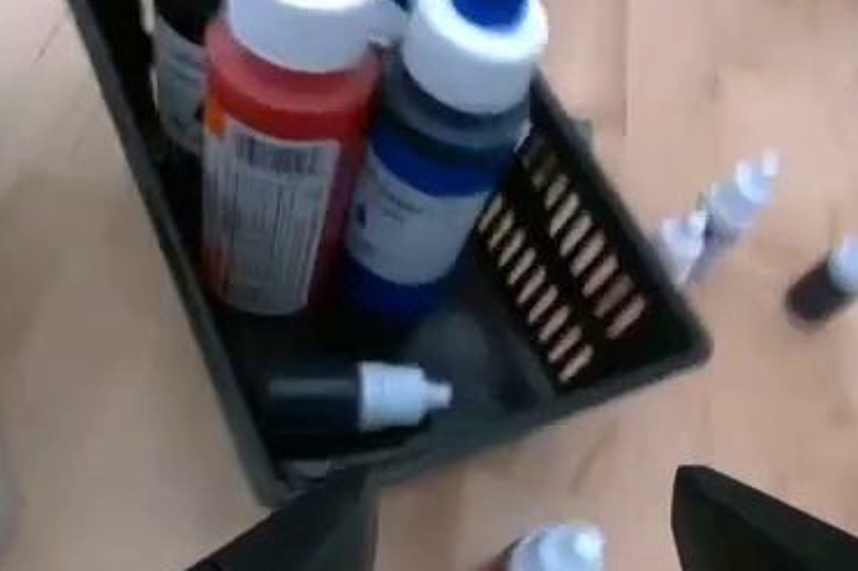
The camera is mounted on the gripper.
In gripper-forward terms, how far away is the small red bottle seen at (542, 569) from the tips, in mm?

roughly 38 mm

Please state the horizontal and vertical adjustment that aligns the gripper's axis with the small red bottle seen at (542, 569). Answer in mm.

7 mm to the right, then 37 mm down

